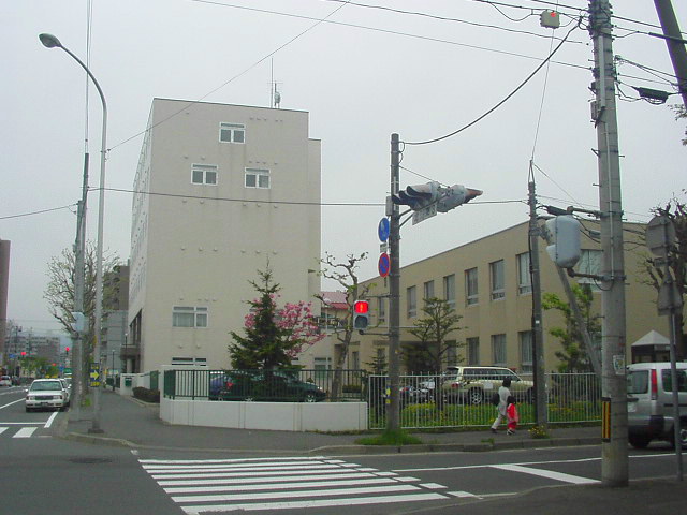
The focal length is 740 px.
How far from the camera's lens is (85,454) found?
52.9 ft

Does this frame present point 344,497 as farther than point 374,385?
No

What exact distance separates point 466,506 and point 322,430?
37.4ft

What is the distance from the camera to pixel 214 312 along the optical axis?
45.5 m

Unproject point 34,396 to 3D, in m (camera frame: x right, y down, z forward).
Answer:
(-14.06, 6.33, 33.62)

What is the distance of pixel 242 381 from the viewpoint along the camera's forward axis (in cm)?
2152

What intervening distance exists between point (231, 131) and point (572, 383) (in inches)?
1212

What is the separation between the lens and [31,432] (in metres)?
22.3

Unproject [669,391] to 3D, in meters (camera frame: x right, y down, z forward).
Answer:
(6.94, 2.85, 15.73)

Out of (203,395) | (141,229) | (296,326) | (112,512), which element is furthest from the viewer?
(141,229)

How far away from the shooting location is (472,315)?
134 ft

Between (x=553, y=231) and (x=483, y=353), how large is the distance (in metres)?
30.0

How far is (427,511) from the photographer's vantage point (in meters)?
8.85

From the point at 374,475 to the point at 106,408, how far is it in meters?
22.9

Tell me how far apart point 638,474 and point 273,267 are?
35489mm

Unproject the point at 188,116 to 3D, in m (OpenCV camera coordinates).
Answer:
(-9.69, -8.82, 46.12)

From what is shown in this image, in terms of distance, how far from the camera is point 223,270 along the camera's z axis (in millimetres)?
45781

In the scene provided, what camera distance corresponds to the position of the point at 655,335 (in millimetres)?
30562

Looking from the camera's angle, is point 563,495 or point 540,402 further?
point 540,402

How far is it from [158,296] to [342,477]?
111ft

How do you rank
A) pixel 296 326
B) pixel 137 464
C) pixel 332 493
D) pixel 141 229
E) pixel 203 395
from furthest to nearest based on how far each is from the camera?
pixel 141 229, pixel 296 326, pixel 203 395, pixel 137 464, pixel 332 493

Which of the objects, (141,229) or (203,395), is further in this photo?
(141,229)

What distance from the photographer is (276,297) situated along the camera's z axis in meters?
45.5
